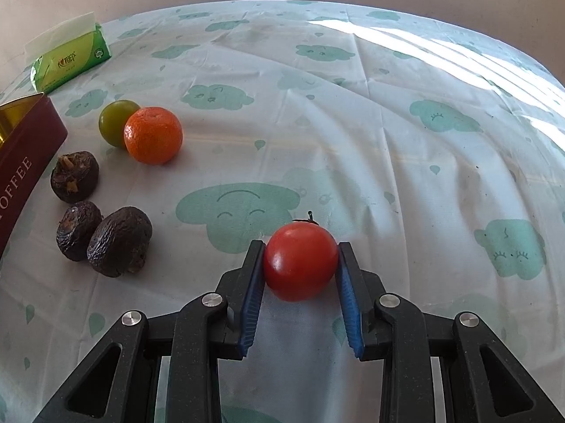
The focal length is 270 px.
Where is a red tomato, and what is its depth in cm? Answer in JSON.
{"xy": [301, 251], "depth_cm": 10.0}
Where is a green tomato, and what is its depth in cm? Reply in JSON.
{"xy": [116, 114], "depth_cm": 15.7}
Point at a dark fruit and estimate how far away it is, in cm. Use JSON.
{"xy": [118, 245], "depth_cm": 9.7}
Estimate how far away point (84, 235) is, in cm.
10.7
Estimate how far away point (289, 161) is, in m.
0.169
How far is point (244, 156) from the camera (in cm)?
17.1
